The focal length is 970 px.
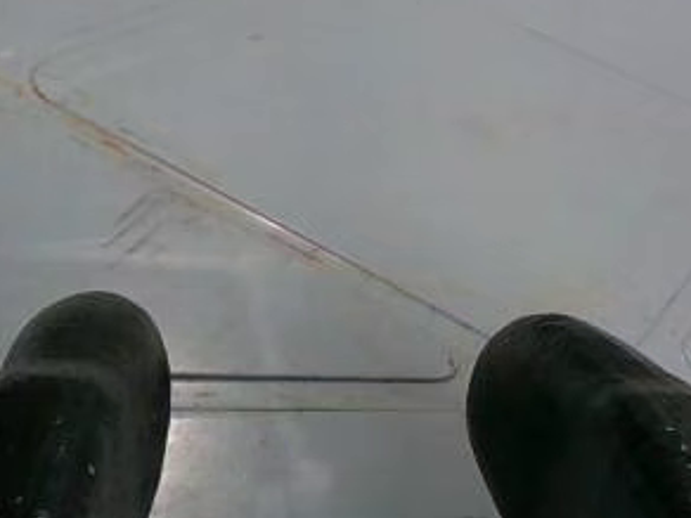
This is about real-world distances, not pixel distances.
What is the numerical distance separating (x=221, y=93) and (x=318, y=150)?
22 millimetres

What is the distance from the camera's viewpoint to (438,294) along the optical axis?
14.5 cm

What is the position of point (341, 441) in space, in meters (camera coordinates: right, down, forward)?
(-0.001, 0.022, 0.118)

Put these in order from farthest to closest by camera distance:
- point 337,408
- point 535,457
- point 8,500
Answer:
point 337,408
point 535,457
point 8,500

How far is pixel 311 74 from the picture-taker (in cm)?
18.7

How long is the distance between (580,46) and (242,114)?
100mm

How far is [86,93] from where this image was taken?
162 mm

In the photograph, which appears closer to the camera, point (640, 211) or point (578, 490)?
point (578, 490)

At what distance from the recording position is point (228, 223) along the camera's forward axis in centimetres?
14.5

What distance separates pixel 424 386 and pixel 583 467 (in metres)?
0.05

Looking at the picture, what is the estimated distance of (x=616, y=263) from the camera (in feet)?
0.54

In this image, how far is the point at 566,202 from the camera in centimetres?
17.4

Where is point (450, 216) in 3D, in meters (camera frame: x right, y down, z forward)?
(0.017, -0.007, 0.162)

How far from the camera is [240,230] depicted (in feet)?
0.47

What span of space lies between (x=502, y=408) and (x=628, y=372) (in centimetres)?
2.1

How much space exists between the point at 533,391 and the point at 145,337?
0.135 feet

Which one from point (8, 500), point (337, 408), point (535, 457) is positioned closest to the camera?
point (8, 500)

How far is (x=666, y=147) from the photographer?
0.20 meters

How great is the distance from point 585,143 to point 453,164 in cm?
3.5

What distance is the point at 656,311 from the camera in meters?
0.16

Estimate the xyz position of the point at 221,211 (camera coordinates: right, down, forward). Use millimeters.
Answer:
(-19, -7, 147)

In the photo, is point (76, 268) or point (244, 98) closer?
point (76, 268)

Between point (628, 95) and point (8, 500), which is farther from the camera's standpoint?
point (628, 95)
